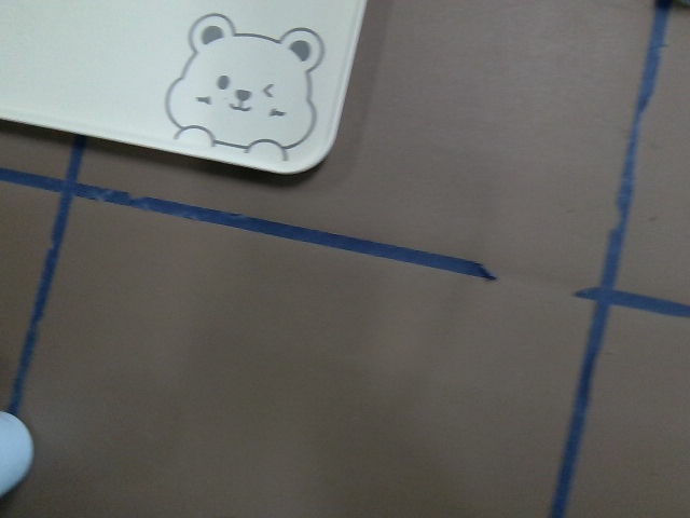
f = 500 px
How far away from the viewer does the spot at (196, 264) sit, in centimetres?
Approx. 36.3 centimetres.
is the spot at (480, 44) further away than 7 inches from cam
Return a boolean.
True
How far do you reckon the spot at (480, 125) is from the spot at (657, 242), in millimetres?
Approx. 144 millimetres.
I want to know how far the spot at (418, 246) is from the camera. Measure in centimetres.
Approx. 35.1 centimetres.
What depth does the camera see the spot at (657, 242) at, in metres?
Approx. 0.338 metres.
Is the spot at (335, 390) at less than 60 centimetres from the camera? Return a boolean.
True
